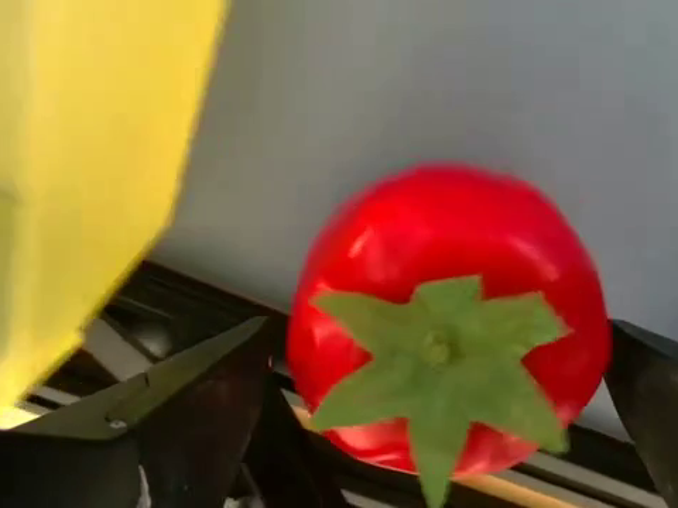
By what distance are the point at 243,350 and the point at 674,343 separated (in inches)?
3.25

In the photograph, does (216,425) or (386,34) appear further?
(386,34)

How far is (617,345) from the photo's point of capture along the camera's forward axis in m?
0.087

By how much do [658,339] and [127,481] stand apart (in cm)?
9.3

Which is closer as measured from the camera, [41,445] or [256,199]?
[41,445]

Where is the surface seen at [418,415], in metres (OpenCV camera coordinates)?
(0.014, 0.028, 0.077)

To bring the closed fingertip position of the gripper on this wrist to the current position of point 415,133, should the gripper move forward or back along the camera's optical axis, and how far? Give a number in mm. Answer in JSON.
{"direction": "forward", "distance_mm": 23}

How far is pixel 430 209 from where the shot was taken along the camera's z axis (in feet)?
0.272

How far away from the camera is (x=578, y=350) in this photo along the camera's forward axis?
81mm

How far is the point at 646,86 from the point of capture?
112 millimetres

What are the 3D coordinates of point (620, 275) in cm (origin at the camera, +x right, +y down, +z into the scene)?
(9.1, 0.7, 13.9)

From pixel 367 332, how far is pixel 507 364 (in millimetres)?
25

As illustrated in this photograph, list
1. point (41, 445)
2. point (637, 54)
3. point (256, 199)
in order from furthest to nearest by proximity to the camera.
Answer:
point (256, 199), point (637, 54), point (41, 445)

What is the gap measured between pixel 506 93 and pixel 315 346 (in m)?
0.085

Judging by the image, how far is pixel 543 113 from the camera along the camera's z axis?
121 millimetres

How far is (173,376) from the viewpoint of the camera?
0.254 feet

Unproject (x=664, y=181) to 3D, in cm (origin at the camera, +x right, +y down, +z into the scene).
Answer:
(9.3, -2.1, 12.2)

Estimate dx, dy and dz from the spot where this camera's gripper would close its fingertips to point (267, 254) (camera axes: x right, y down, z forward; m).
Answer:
(-0.044, -0.020, 0.055)

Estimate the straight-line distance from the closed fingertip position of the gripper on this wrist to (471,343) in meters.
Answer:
0.031

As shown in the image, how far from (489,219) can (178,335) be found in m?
0.115

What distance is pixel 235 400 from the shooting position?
0.300 ft

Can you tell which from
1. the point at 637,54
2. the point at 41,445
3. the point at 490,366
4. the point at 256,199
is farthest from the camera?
the point at 256,199

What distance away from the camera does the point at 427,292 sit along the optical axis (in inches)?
3.16

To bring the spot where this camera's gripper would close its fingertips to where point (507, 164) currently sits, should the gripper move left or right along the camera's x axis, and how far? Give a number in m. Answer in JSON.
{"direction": "right", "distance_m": 0.029}

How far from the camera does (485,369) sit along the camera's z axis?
77 millimetres

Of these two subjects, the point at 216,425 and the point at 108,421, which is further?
the point at 216,425

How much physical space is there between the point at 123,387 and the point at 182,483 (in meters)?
0.018
